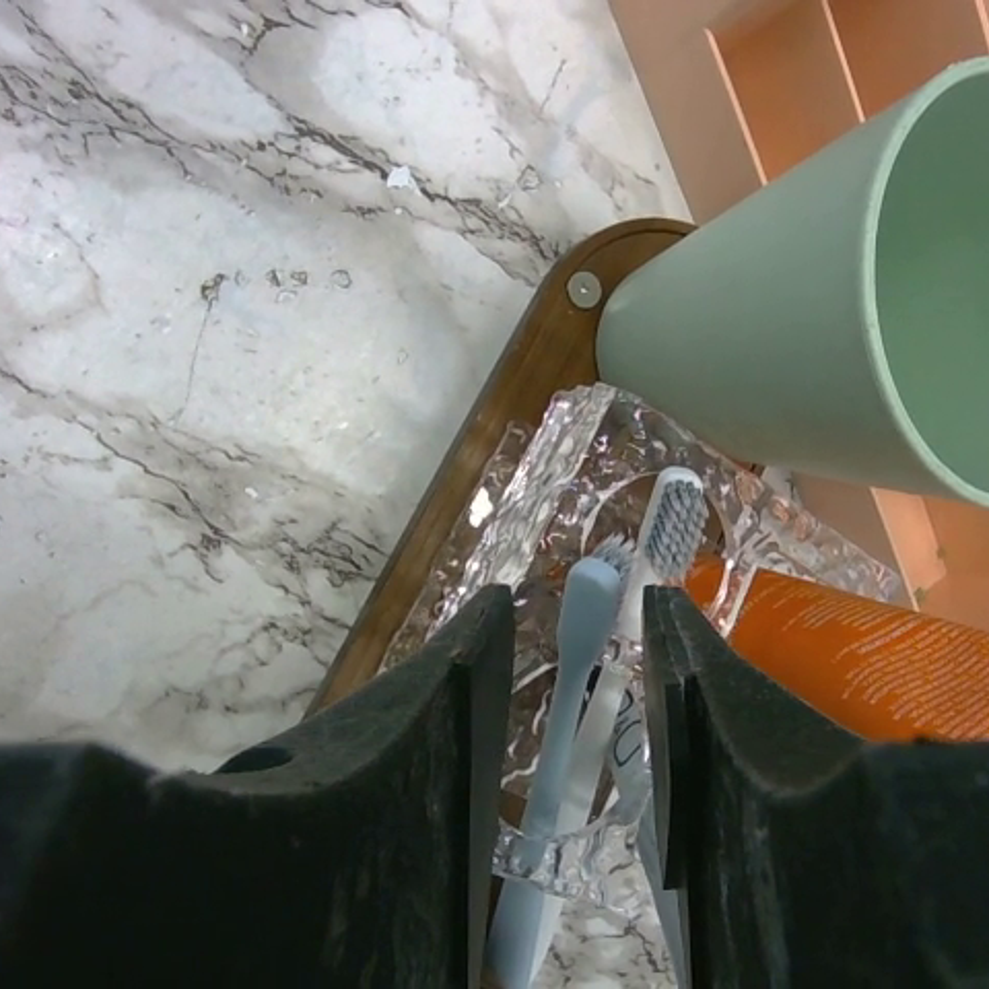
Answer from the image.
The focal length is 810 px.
To push the orange tube at pixel <922, 668> closer to the white toothbrush at pixel <672, 526>, which way in the camera image should the gripper shove it, left or right?
left

With a barrier placed midway between the pale blue toothbrush at pixel <575, 683> and the orange tube at pixel <922, 668>, which side of it in the image, right or left, would the arm reach to grab the pale blue toothbrush at pixel <575, 683>?
left

